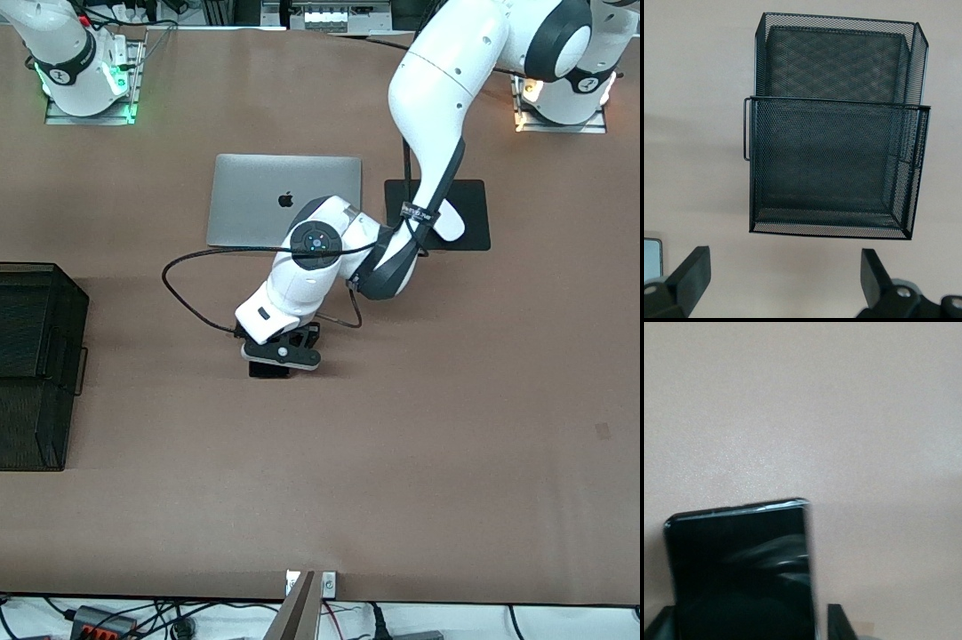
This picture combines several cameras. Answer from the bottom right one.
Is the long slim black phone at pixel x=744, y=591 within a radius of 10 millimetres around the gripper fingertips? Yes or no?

no

